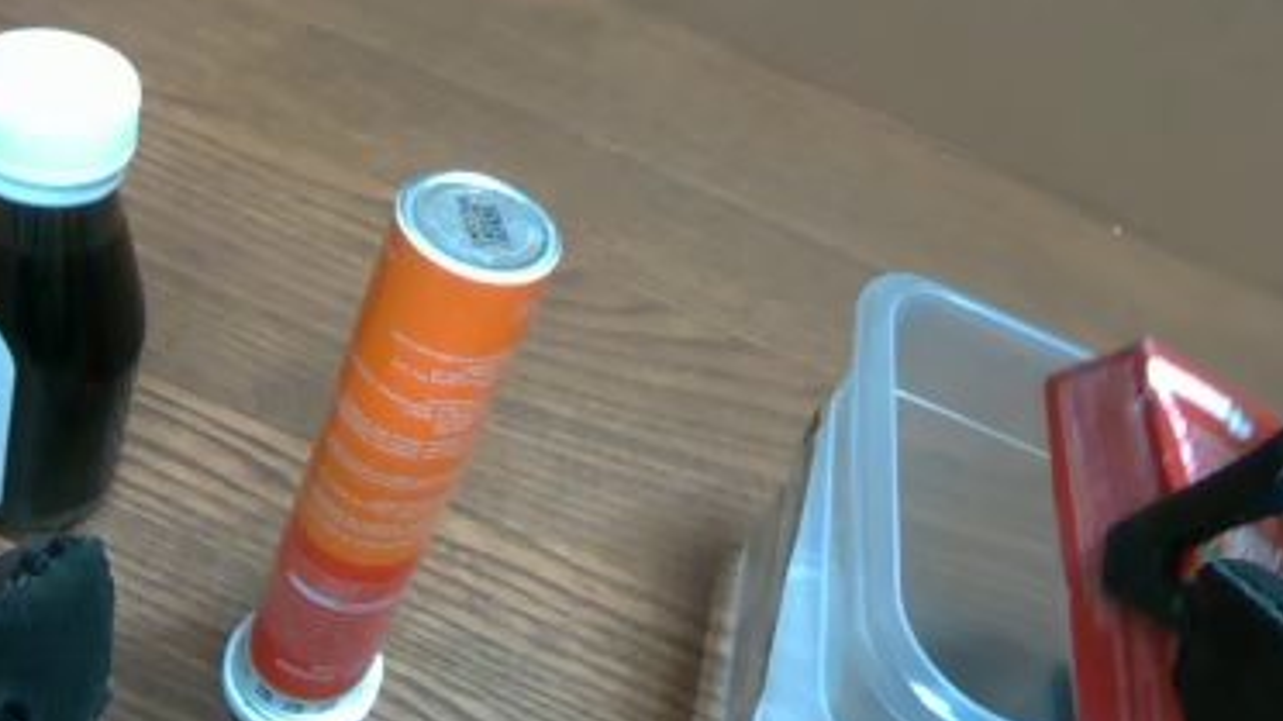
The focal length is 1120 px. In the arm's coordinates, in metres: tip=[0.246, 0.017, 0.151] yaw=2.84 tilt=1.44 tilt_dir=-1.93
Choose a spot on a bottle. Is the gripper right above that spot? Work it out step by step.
Bottle: pixel (29, 308)
Spot straight below the gripper: below the picture
Error right in the picture ≈ -0.087 m
Error up in the picture ≈ 0.106 m
Picture right, in the arm's axes = (cos(yaw), sin(yaw)) = (cos(2.84), sin(2.84)) = (-0.955, 0.297)
Picture up, in the arm's axes = (-sin(yaw), cos(yaw)) = (-0.297, -0.955)
Move = error right * picture right + error up * picture up = -0.087 * (-0.955, 0.297) + 0.106 * (-0.297, -0.955) = (0.052, -0.127) m
New position = tip + move = (0.246, 0.017) + (0.052, -0.127) = (0.298, -0.110) m
Distance to move = sqrt(0.052^2 + (-0.127)^2) = 0.137 m
Lined up (within 0.02 m)? 0.137 >= 0.02, so no
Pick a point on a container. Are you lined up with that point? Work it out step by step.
Container: pixel (901, 691)
Spot straight below the gripper: below the picture
Error right in the picture ≈ 0.082 m
Error up in the picture ≈ 0.056 m
Picture right, in the arm's axes = (cos(yaw), sin(yaw)) = (cos(2.84), sin(2.84)) = (-0.955, 0.297)
Picture up, in the arm's axes = (-sin(yaw), cos(yaw)) = (-0.297, -0.955)
Move = error right * picture right + error up * picture up = 0.082 * (-0.955, 0.297) + 0.056 * (-0.297, -0.955) = (-0.095, -0.029) m
New position = tip + move = (0.246, 0.017) + (-0.095, -0.029) = (0.151, -0.012) m
Distance to move = sqrt((-0.095)^2 + (-0.029)^2) = 0.099 m
Lined up (within 0.02 m)? 0.099 >= 0.02, so no
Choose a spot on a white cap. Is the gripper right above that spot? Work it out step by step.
White cap: pixel (53, 84)
Spot straight below the gripper: below the picture
Error right in the picture ≈ -0.093 m
Error up in the picture ≈ 0.122 m
Picture right, in the arm's axes = (cos(yaw), sin(yaw)) = (cos(2.84), sin(2.84)) = (-0.955, 0.297)
Picture up, in the arm's axes = (-sin(yaw), cos(yaw)) = (-0.297, -0.955)
Move = error right * picture right + error up * picture up = -0.093 * (-0.955, 0.297) + 0.122 * (-0.297, -0.955) = (0.053, -0.144) m
New position = tip + move = (0.246, 0.017) + (0.053, -0.144) = (0.299, -0.127) m
Distance to move = sqrt(0.053^2 + (-0.144)^2) = 0.153 m
Lined up (within 0.02 m)? 0.153 >= 0.02, so no
